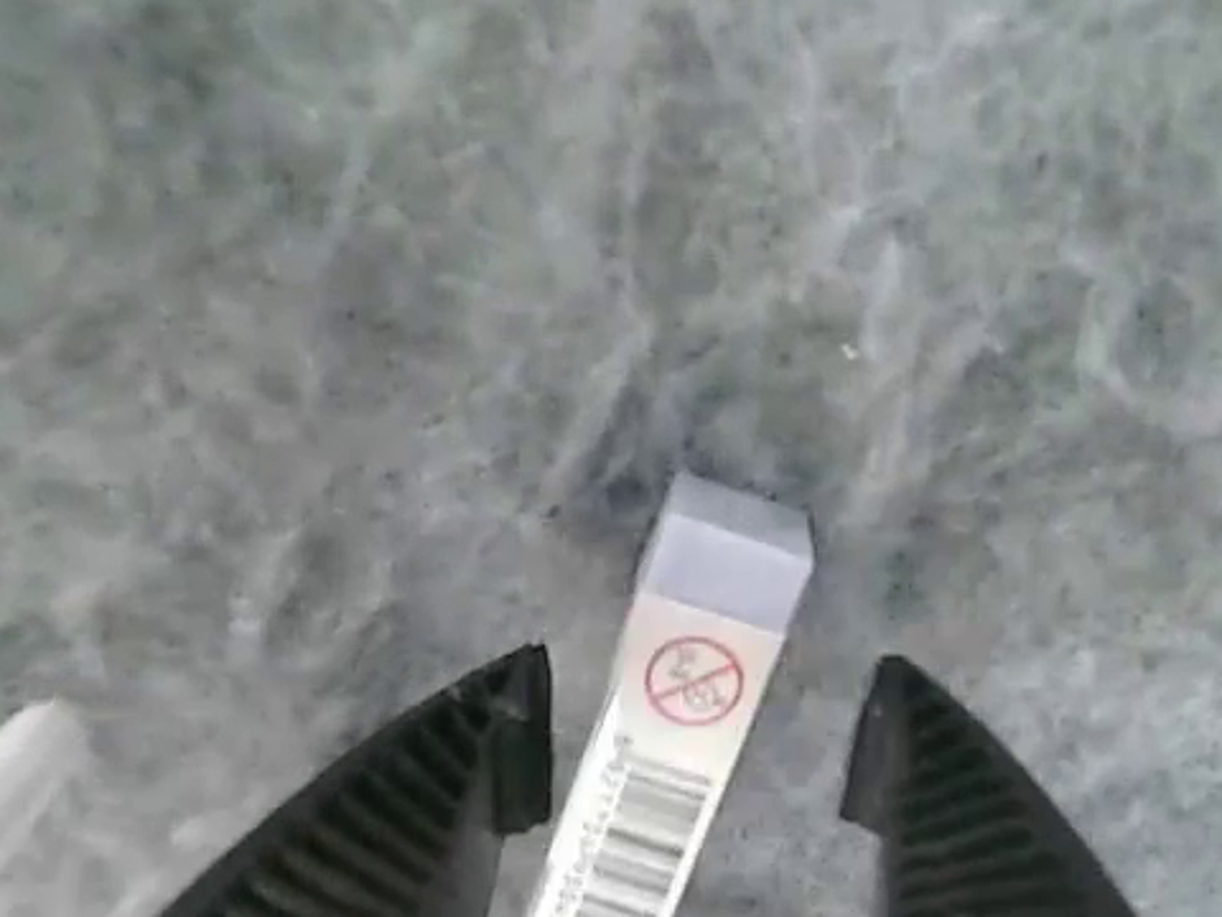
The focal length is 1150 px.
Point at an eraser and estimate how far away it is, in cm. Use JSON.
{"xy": [665, 834], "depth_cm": 12.5}
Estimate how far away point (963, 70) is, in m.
0.116
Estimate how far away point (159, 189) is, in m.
0.127
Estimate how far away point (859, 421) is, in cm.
12.6
